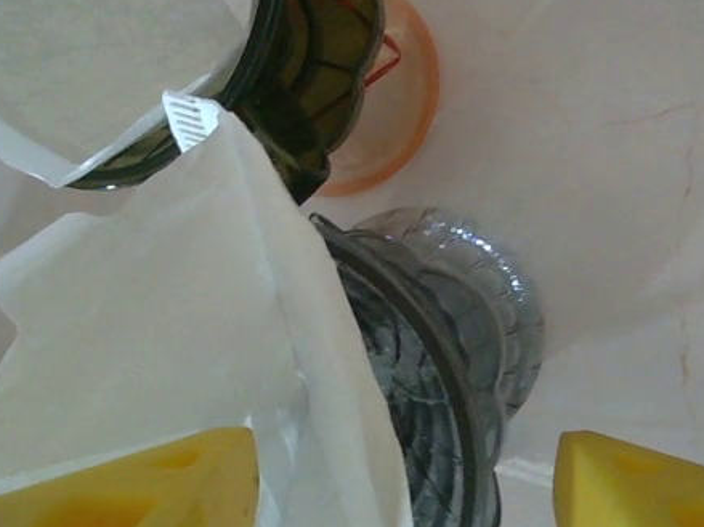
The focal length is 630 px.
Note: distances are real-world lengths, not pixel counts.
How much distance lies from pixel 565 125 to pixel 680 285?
0.278 feet

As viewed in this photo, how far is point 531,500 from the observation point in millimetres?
287

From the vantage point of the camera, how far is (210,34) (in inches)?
8.38

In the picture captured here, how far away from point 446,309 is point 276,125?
0.076 meters

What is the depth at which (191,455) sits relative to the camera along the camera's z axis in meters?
0.084

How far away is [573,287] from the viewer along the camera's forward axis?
274 millimetres

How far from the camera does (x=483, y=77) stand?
281 mm

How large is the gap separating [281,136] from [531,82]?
158 mm

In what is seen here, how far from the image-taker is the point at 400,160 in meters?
0.292

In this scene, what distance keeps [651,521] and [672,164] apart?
22.8cm

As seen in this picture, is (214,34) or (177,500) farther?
(214,34)

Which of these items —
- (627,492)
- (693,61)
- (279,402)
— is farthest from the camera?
(693,61)

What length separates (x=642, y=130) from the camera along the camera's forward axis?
0.258 meters

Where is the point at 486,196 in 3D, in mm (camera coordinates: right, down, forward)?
(62, -31, 285)

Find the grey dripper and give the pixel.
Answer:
(433, 402)

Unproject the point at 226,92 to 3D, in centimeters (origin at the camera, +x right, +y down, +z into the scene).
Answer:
(-2.8, -3.9, 14.3)

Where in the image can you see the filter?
(161,330)

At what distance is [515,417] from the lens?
11.31 inches

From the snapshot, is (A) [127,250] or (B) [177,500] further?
(A) [127,250]
